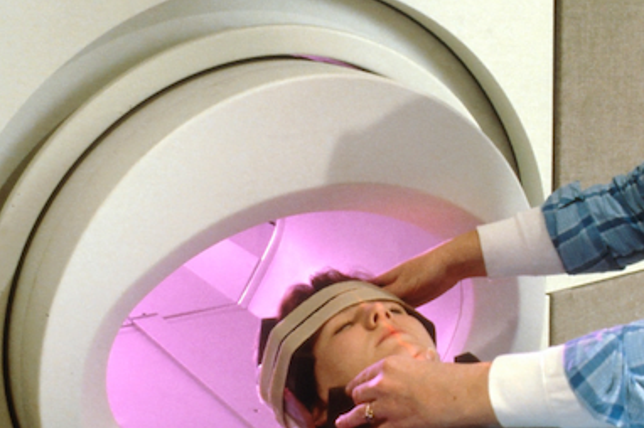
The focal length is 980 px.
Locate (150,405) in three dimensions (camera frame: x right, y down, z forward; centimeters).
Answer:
(-25, 28, 147)

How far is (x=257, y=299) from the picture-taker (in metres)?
1.69

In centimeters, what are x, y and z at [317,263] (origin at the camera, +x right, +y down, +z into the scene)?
(-1, 8, 152)

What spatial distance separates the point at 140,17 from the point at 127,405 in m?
0.66

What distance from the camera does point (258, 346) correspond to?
1.33 meters

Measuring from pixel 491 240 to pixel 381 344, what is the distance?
0.18 m

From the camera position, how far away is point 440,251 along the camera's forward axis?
1.22 meters

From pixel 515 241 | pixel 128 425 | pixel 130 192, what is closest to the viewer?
pixel 130 192

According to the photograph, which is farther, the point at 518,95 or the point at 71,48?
the point at 518,95

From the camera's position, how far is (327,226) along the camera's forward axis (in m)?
1.47

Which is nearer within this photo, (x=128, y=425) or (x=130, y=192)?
(x=130, y=192)

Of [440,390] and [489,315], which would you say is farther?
[489,315]

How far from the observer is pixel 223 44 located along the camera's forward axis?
1.04 metres

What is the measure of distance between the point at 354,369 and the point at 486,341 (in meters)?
0.20

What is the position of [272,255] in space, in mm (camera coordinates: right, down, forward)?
(-80, 67, 1613)

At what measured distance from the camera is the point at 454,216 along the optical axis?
3.96 feet

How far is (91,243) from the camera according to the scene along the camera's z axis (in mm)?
953

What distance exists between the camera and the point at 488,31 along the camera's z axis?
118 cm

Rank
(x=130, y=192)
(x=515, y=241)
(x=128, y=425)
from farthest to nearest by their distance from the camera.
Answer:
1. (x=128, y=425)
2. (x=515, y=241)
3. (x=130, y=192)

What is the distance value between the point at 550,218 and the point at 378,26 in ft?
1.04

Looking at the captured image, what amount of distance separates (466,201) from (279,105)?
0.98 ft

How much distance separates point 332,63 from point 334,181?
15 cm

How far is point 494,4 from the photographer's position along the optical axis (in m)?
1.18
